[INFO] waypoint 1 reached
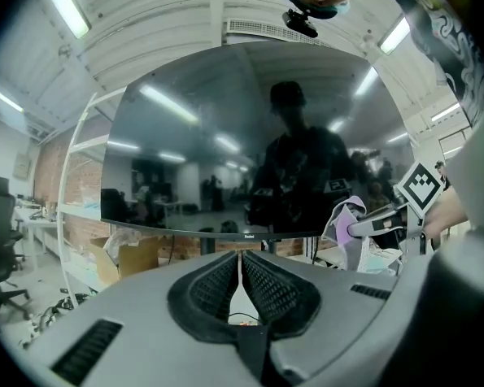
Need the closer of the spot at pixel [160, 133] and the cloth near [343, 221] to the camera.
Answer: The cloth near [343, 221]
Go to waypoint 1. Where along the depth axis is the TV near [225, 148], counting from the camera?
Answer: Around 304mm
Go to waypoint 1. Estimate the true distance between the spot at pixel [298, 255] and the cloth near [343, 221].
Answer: Around 1161mm
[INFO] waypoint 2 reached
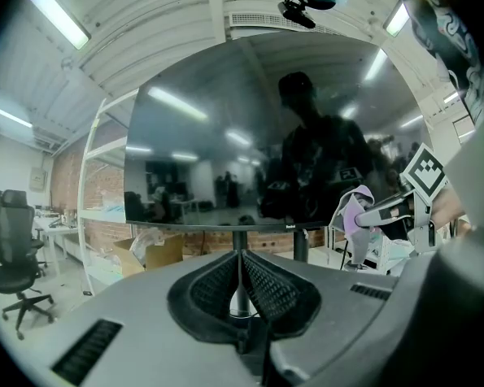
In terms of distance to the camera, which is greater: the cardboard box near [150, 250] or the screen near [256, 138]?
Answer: The cardboard box
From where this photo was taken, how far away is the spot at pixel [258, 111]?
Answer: Around 293mm
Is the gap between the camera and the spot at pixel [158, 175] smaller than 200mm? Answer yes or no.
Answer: No
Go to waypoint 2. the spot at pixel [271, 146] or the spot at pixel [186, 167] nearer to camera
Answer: The spot at pixel [271, 146]
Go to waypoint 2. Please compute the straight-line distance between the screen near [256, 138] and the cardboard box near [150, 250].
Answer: Around 705mm
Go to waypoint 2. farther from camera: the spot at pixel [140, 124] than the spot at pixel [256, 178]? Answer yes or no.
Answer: Yes
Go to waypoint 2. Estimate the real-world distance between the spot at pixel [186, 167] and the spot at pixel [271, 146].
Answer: Around 248mm
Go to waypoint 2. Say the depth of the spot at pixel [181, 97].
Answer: Around 349mm
